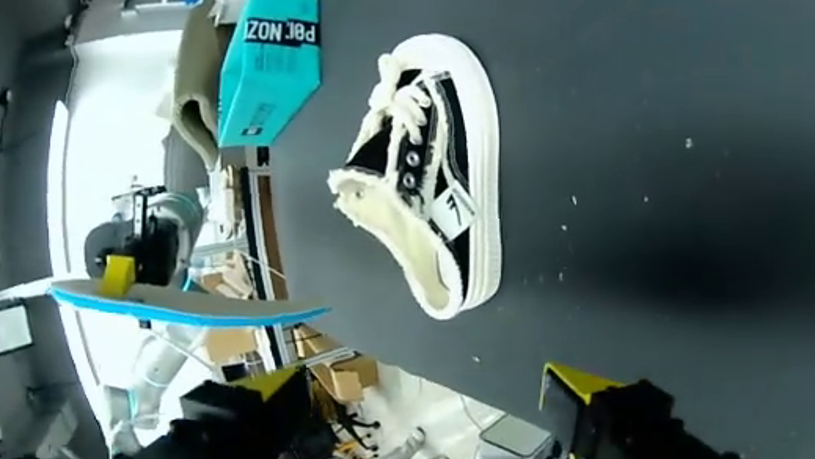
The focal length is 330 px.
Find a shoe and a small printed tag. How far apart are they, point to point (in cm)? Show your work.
Shoe: at (416, 186), depth: about 23.5 cm
Small printed tag: at (454, 211), depth: about 24.9 cm
Offset in the image plane: about 3.3 cm
Depth offset = 24.9 - 23.5 = 1.4 cm
Straight-line distance = sqrt(offset in the image plane^2 + depth offset^2) = sqrt(3.3^2 + 1.4^2) = 3.6 cm
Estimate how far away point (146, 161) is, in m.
2.33
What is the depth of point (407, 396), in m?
1.89
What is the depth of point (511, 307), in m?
0.28
